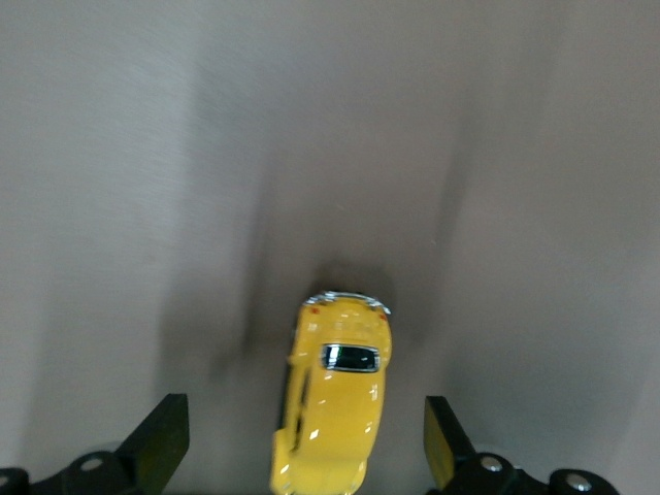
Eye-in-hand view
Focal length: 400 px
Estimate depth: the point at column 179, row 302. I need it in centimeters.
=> Somewhere near 18.4cm.
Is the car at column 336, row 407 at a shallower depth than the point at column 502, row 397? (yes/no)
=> Yes
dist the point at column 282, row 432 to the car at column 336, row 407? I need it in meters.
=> The distance is about 0.035m.
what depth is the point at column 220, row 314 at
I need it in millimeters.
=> I'd say 189mm.
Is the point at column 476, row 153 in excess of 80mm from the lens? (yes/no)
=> Yes
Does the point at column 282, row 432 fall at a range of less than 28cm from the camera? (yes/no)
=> Yes
